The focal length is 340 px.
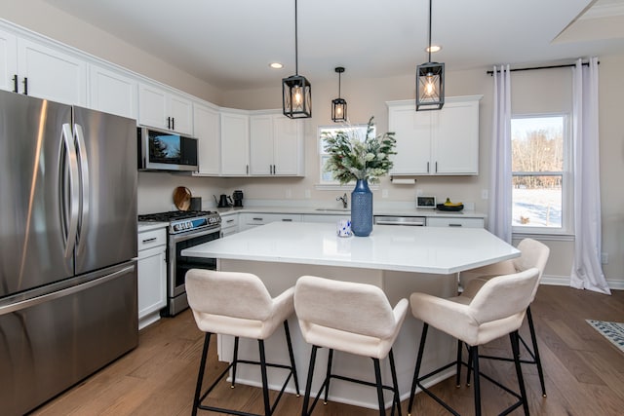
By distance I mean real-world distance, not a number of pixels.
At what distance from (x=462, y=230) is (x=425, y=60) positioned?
226cm

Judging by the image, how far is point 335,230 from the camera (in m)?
2.58

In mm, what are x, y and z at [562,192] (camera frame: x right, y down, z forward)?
(3063, -191, 4137)

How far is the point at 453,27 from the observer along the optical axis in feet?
10.2

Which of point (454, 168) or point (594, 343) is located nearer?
point (594, 343)

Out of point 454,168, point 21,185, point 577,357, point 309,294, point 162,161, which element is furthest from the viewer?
point 454,168

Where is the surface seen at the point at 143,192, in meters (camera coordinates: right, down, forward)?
(-1.77, -0.16, 3.56)

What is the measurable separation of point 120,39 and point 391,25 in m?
2.65

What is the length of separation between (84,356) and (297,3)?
2933 millimetres

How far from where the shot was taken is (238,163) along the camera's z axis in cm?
465

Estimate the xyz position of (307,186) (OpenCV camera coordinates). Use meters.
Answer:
(-0.06, -0.31, 4.90)

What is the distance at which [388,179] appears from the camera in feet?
15.0

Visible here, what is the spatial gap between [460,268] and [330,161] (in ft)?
3.80

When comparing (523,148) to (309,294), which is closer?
(309,294)

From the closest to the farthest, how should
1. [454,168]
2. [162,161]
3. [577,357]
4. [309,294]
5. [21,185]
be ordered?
[309,294], [21,185], [577,357], [162,161], [454,168]

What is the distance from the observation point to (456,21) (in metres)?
2.98

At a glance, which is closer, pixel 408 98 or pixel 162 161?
pixel 162 161

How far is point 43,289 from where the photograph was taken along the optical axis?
1.85 meters

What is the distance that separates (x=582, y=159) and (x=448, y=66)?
6.15 feet

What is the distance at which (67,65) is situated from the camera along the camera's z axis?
2463 mm

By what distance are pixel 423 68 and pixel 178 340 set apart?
266 cm

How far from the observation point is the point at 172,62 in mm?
4000

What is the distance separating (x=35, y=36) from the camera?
87.6 inches
